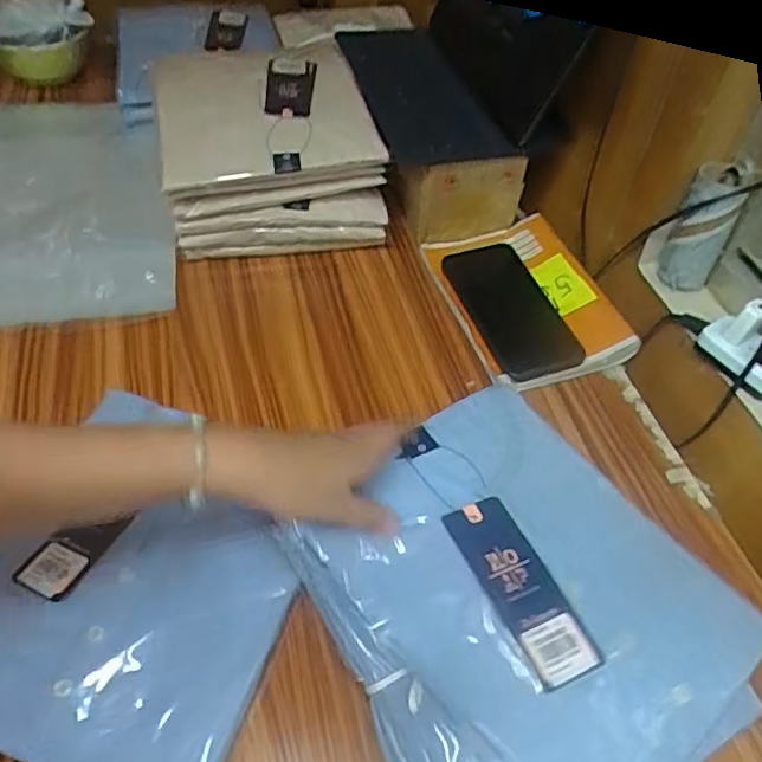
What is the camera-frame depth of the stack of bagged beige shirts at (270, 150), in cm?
72.2
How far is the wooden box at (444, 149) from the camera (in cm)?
74.9
